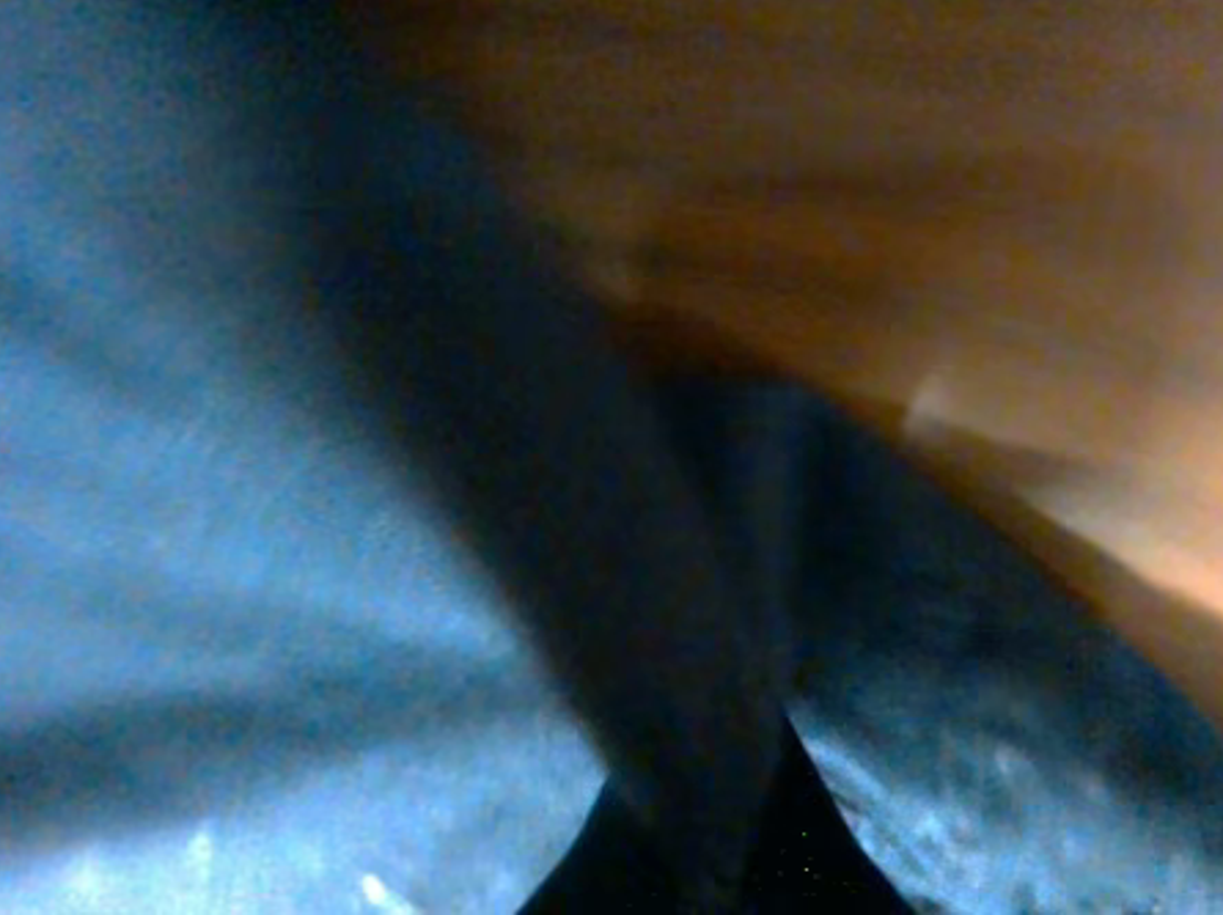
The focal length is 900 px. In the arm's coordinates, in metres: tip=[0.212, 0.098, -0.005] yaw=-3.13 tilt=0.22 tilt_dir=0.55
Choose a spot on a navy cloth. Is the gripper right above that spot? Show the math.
Navy cloth: at (715, 748)
Spot straight below the gripper: (723, 667)
Error right in the picture ≈ 0.003 m
Error up in the picture ≈ 0.015 m (as if seen from straight overhead; perspective puts the point's pixel below the landing spot)
Picture right, in the arm's axes = (cos(yaw), sin(yaw)) = (cos(-3.13), sin(-3.13)) = (-1.000, -0.012)
Picture up, in the arm's axes = (-sin(yaw), cos(yaw)) = (0.012, -1.000)
Move = error right * picture right + error up * picture up = 0.003 * (-1.000, -0.012) + 0.015 * (0.012, -1.000) = (-0.003, -0.015) m
Goal = tip + move = (0.212, 0.098) + (-0.003, -0.015) = (0.209, 0.083) m
Length of the move = sqrt((-0.003)^2 + (-0.015)^2) = 0.015 m
Lined up (within 0.02 m)? 0.015 < 0.02, so yes
